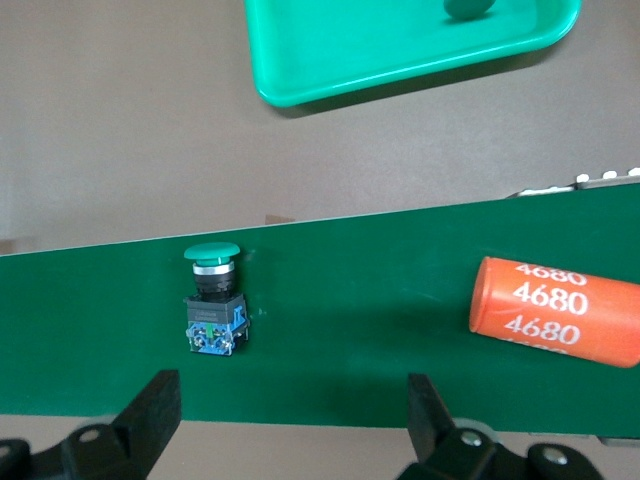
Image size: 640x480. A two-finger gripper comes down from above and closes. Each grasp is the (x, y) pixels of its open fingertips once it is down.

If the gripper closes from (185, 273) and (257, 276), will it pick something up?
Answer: Yes

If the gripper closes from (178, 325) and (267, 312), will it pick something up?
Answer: Yes

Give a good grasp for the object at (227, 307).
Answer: [[191, 292], [251, 295]]

